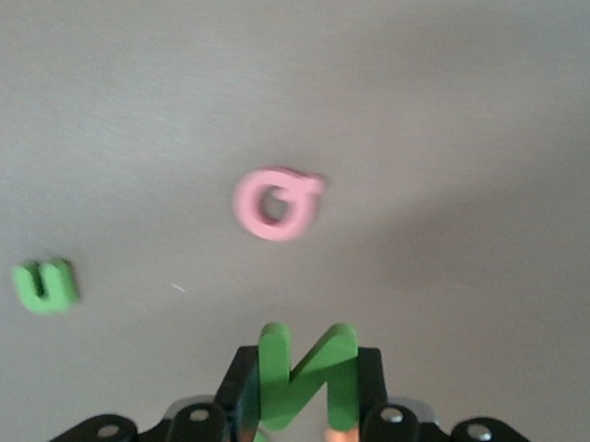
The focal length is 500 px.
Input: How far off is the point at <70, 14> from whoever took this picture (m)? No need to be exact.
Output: 0.22 meters
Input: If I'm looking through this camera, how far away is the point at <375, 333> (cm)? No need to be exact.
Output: 24 centimeters
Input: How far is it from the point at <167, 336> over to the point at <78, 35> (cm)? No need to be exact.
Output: 15 centimeters
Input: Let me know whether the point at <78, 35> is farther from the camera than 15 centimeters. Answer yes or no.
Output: yes
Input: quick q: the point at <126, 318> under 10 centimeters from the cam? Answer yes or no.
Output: no
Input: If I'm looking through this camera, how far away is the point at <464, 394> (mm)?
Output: 247 millimeters
